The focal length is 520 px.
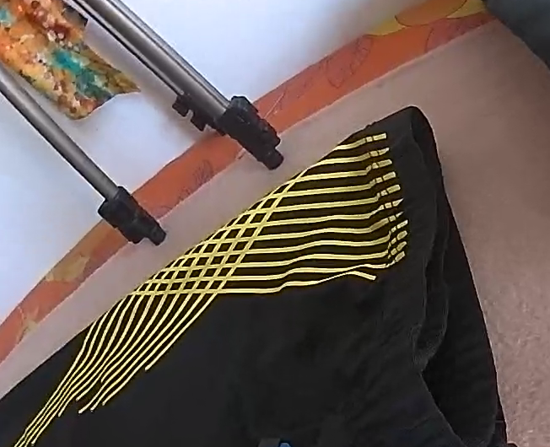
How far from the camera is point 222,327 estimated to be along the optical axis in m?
0.26

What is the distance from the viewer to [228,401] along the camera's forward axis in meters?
0.23

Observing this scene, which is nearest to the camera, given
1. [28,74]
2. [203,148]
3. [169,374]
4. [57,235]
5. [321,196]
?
[321,196]

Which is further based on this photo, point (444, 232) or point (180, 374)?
point (180, 374)

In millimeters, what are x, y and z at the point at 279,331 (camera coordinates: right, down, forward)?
(2, 48, 226)

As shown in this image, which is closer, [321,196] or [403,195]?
[403,195]

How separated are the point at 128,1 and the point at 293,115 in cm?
16.2

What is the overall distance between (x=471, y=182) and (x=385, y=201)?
4.7 cm

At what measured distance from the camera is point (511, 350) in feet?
0.54

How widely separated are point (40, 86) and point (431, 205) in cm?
28.6

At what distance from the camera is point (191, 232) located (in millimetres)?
360

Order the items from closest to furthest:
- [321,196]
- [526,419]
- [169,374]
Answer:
[526,419] < [321,196] < [169,374]

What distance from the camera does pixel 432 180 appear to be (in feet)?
0.65

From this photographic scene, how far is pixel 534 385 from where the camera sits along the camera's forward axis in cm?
15.0

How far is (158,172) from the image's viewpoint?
478 mm

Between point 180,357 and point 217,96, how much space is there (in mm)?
156

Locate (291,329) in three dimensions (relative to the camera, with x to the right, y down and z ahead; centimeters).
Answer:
(0.7, 4.6, 22.1)

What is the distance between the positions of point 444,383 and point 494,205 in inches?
3.48

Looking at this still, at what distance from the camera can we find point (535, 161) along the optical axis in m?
0.21

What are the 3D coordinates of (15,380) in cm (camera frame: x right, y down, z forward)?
(-26.8, 14.2, 45.8)

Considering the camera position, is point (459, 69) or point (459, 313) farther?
point (459, 69)

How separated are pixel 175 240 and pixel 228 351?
0.14 m

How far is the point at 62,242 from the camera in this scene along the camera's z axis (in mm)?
532
